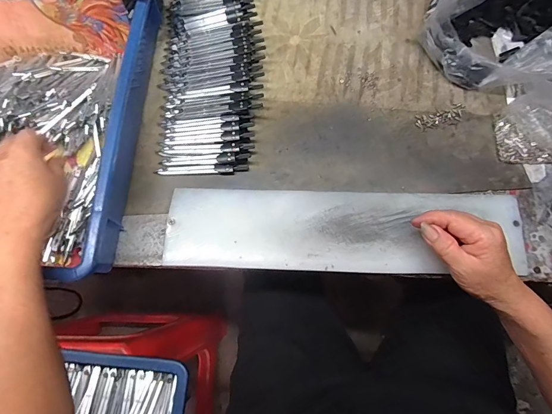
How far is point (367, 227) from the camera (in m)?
0.392
